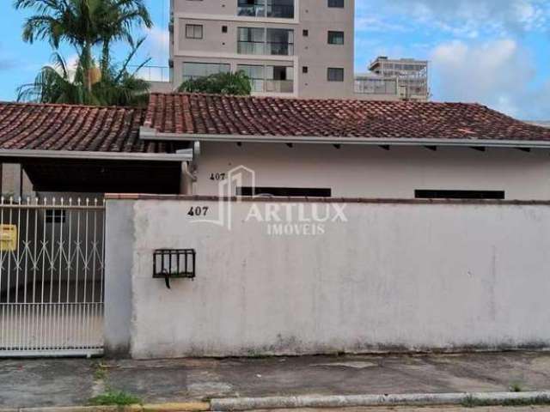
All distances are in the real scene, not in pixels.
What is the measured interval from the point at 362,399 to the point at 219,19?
1618 inches

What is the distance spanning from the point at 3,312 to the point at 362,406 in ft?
16.5

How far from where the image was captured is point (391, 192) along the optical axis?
12.2 metres

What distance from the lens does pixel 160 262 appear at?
7.88 meters

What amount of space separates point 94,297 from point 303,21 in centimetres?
4071

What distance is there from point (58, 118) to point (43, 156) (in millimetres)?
3199

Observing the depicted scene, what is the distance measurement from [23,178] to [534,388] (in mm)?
15383

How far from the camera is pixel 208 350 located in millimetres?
8031

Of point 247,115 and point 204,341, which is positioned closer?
point 204,341

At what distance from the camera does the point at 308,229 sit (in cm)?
835

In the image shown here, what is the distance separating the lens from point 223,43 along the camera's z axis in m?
43.9

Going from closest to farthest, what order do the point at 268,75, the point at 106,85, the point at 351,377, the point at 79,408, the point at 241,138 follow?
the point at 79,408
the point at 351,377
the point at 241,138
the point at 106,85
the point at 268,75

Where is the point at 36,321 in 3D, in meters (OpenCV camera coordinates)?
(-3.21, 1.55, 7.99)

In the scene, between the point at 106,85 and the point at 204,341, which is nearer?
the point at 204,341

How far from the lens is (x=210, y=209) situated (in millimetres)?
8062

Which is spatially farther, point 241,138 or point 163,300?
point 241,138

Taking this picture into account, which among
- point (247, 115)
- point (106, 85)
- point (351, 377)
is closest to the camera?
point (351, 377)

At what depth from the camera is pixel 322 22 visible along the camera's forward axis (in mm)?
46531

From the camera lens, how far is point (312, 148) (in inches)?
468

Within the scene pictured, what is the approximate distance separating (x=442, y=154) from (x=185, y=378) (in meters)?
7.64

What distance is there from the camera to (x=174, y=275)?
25.6ft

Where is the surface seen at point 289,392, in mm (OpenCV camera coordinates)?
(154, 2026, 6441)

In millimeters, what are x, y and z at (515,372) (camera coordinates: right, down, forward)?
(3052, 2113, 7551)
